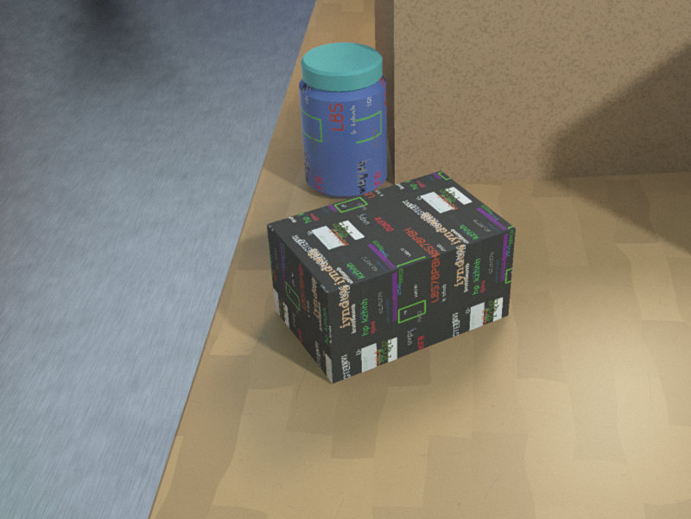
depth of the jar near (344, 119): 0.647 m.
pixel (82, 515) or pixel (463, 237) farther away: Pixel (82, 515).
far object pixel (649, 80) vs pixel (297, 131): Pixel (297, 131).
dist the jar near (344, 119) to the box near (389, 272): 0.182 m.
closer: pixel (446, 329) or pixel (264, 13): Pixel (446, 329).
